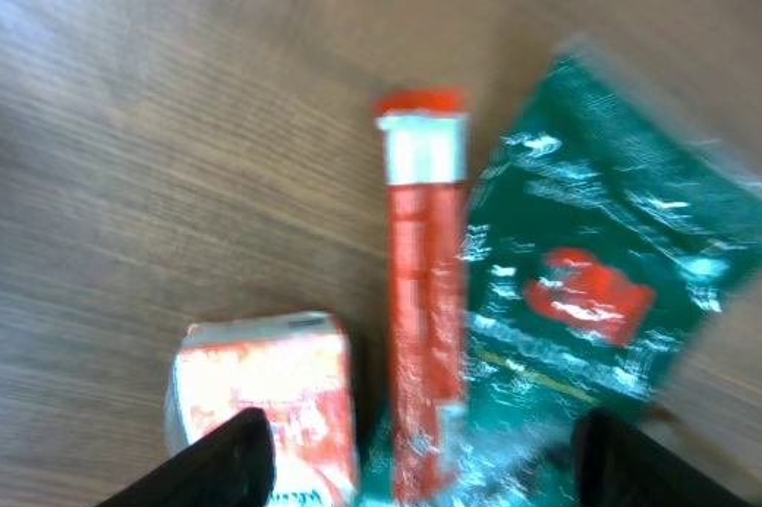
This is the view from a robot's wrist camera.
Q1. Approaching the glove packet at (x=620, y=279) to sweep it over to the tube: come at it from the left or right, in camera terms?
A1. right

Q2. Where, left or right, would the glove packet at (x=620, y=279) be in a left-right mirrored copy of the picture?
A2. left

